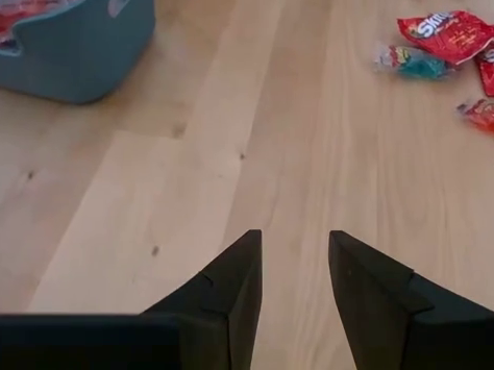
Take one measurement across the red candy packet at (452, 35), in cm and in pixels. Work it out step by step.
Physical size ≈ 7.4 cm
Endpoints: (402, 19), (485, 46)
Size in pixels = √((485 − 402)² + (46 − 19)²) = 87 px
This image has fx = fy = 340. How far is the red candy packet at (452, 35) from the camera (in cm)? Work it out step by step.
Distance from the camera = focal length × physical size ÷ size in pixels = 340 × 7.4 ÷ 87 = 28.9 cm
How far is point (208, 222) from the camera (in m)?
0.211
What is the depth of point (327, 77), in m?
0.284
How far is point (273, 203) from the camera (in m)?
0.221
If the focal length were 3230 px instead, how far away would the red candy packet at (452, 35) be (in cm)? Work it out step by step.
Distance from the camera = focal length × physical size ÷ size in pixels = 3230 × 7.4 ÷ 87 = 274.7 cm
